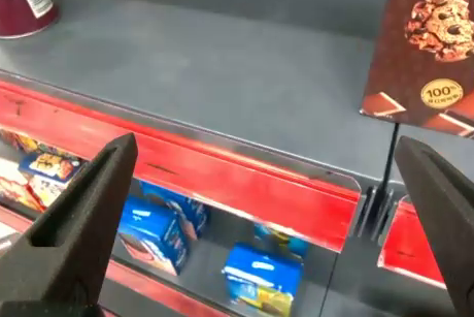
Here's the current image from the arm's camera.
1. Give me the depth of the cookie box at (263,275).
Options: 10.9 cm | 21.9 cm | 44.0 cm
44.0 cm
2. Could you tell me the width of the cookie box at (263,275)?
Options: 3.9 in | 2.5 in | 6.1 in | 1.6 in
3.9 in
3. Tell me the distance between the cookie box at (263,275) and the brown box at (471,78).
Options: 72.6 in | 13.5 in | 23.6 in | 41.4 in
13.5 in
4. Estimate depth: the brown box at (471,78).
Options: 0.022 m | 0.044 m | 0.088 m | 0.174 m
0.174 m
